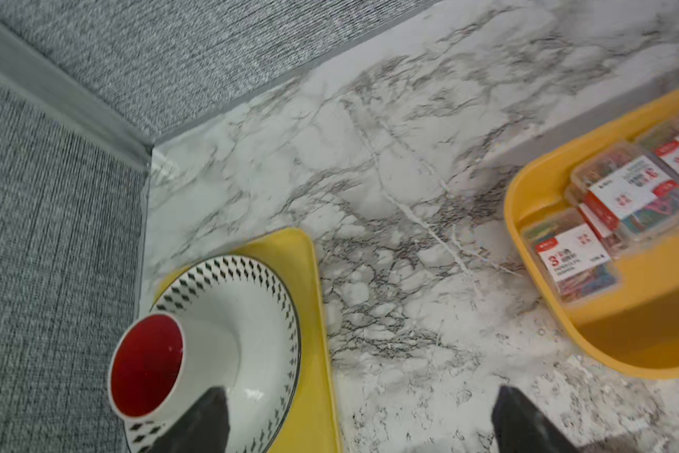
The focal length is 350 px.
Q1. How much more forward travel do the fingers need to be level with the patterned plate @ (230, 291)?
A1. roughly 24.3 centimetres

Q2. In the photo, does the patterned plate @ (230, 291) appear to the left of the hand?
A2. yes

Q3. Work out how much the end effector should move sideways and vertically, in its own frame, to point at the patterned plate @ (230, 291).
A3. left: 13.7 centimetres, down: 16.7 centimetres

